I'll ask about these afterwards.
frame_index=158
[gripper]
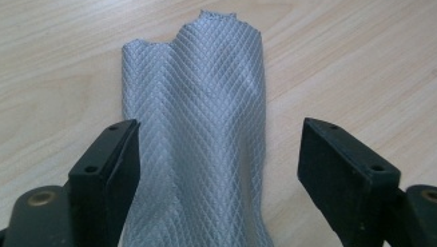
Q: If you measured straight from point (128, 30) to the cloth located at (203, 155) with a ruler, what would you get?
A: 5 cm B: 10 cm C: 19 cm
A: B
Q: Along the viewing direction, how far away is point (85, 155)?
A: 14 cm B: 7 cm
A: B
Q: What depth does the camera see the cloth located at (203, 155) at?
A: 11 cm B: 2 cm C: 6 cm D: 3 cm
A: A
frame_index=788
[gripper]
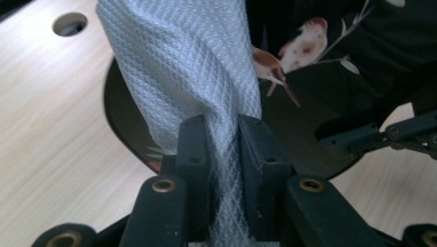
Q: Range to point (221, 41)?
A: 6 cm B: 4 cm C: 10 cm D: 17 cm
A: C
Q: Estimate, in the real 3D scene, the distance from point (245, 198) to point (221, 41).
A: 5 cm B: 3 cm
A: A
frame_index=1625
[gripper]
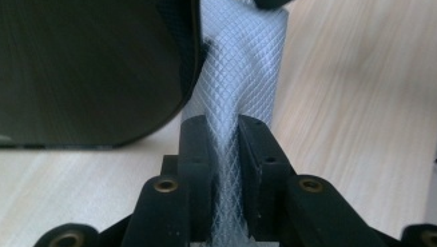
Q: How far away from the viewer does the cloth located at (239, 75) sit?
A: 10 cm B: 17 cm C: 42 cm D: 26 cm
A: A
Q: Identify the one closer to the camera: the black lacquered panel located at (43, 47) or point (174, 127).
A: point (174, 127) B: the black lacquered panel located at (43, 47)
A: B
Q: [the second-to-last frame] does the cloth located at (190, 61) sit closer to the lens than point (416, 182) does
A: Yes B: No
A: A
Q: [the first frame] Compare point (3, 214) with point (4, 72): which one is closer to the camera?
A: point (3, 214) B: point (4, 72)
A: A
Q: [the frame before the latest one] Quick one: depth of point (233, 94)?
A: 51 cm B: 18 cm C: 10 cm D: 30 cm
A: C
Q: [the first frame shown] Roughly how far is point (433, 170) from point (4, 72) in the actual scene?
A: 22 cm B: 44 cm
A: A
